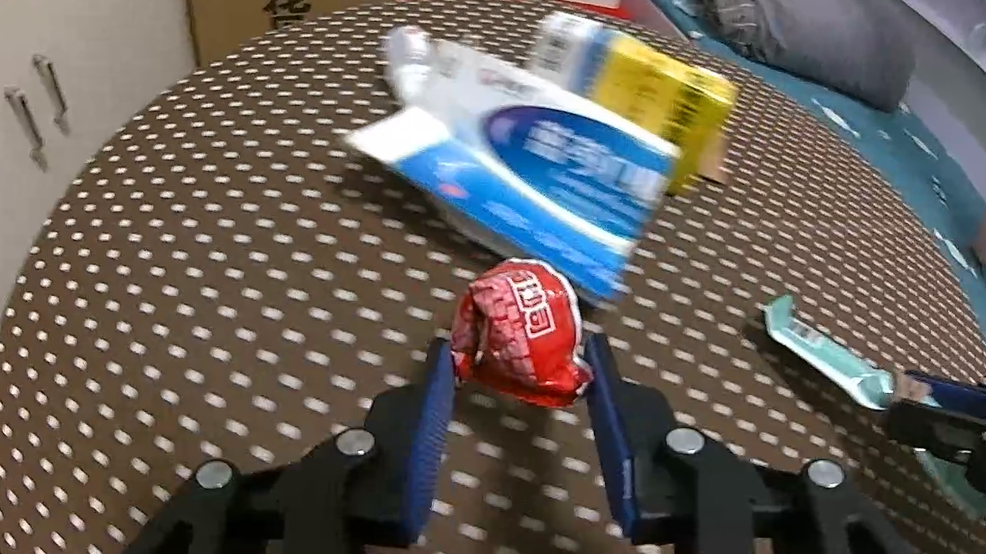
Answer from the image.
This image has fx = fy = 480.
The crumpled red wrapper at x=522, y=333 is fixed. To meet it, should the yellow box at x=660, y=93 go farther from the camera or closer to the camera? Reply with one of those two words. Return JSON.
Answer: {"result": "closer"}
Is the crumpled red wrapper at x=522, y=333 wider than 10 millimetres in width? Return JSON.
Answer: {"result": true}
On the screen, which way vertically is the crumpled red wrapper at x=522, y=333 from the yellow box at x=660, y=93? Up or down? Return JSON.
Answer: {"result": "down"}
